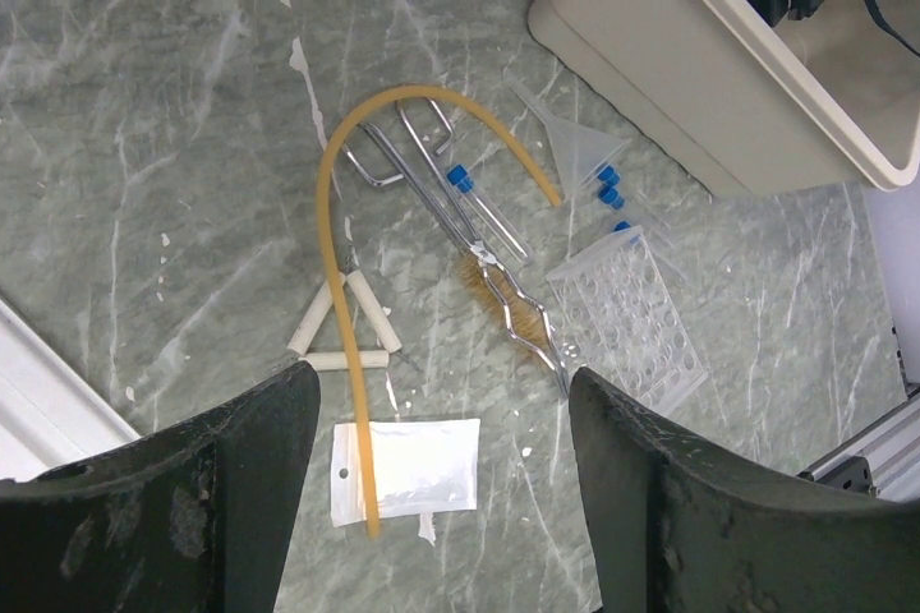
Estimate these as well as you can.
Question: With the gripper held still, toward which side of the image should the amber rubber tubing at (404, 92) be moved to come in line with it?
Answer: right

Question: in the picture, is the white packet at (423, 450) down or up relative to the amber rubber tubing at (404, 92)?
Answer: down

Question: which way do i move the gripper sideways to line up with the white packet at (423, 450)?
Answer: left

